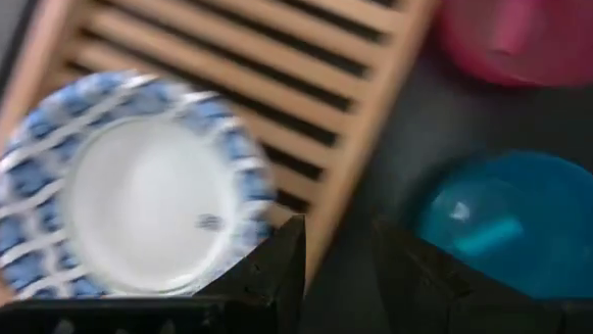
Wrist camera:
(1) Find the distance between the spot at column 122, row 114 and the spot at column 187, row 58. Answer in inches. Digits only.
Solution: 2.3
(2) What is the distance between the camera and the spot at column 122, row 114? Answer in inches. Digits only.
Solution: 8.9
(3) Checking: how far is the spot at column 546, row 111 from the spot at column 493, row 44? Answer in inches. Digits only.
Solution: 2.5
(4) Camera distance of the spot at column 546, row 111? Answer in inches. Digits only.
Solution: 9.2
